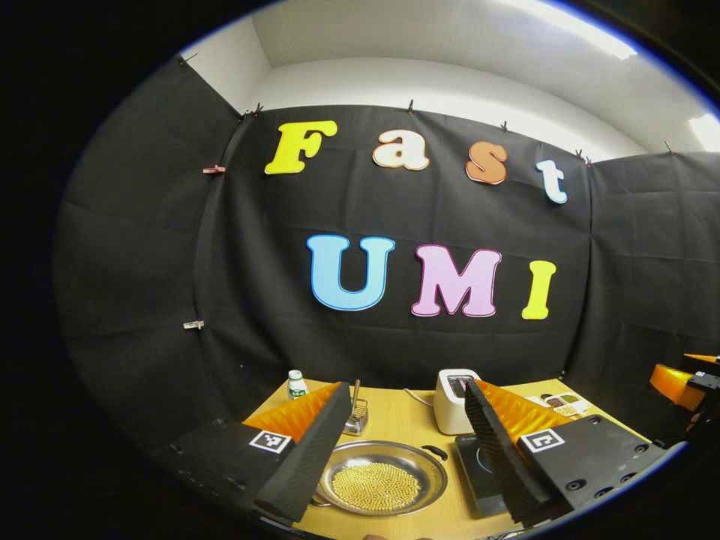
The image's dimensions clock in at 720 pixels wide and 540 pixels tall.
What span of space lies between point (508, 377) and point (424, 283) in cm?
66.1

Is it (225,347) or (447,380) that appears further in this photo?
(225,347)

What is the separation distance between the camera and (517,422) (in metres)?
0.069

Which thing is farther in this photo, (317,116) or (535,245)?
(317,116)

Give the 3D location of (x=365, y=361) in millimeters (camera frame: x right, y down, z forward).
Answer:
(9, 423, 941)

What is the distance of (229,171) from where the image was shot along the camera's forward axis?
3.172 ft

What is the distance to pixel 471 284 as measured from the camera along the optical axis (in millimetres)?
889

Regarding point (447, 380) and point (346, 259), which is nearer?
point (447, 380)

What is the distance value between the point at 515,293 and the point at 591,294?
475 mm

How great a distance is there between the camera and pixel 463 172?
90.2 cm

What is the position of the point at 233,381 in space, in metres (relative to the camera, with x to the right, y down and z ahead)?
(-0.615, 0.552, 0.889)

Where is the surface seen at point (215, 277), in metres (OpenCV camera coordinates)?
(-0.652, 0.030, 0.941)

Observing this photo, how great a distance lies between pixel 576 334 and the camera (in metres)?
0.818

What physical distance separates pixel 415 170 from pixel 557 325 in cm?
105.0

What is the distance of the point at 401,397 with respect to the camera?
0.772 m

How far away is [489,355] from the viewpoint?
2.877 ft

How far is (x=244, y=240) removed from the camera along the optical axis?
3.157 feet

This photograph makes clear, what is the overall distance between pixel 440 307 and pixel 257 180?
102.4 centimetres

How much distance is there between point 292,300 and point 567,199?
4.577 feet

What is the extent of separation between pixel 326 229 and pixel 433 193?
1.519 feet

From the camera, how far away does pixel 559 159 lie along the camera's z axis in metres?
0.829
